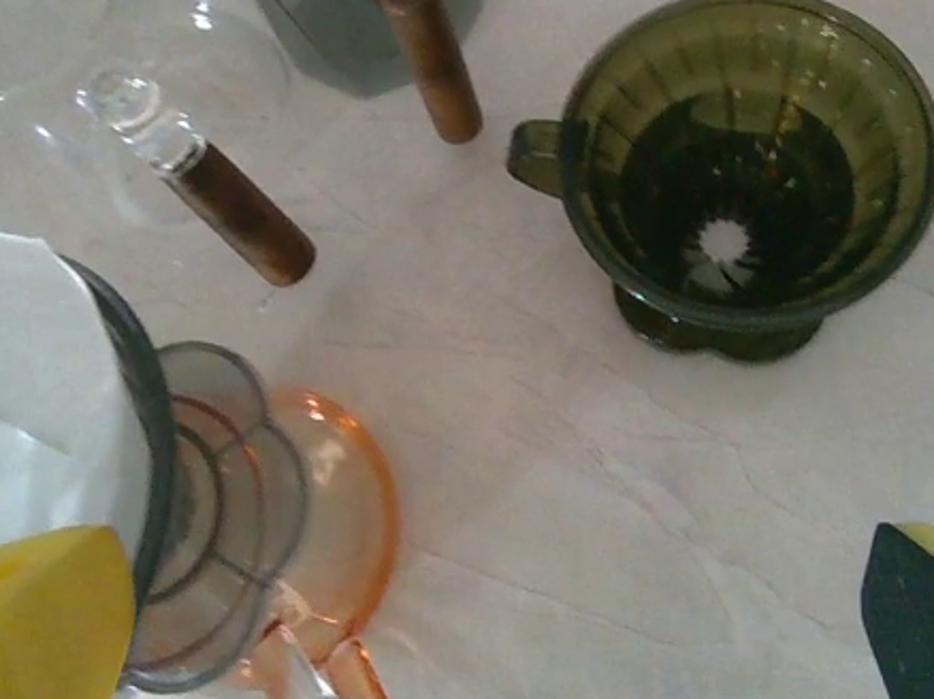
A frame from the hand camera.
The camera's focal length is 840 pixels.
Prompt: If I put my fingers on the right side of the wooden handle at (427, 50), from the camera's view, are they between the wooden handle at (427, 50) and the green dripper?
Response: Yes.

Prompt: Turn the image a quarter turn counterclockwise. Which of the wooden handle at (427, 50) or the green dripper would then be further left?
Response: The wooden handle.

Prompt: If the robot must leave behind whichever item appears nearer the bottom of the photo, which of the green dripper or the small handle at (331, 695) does it take?
Response: The green dripper.

Prompt: From the camera's view, does putting your hand on the left side of the green dripper and pushing move the green dripper toward the wooden handle at (427, 50)?
Response: No.

Prompt: Seen from the camera, would moving leftward make the gripper's sideways miss of the small handle at (331, 695) worse?
Response: No.

Prompt: Turn this photo upside down. Is the brown-tipped handle at (248, 218) then to the right or left of the gripper?
Response: Right.

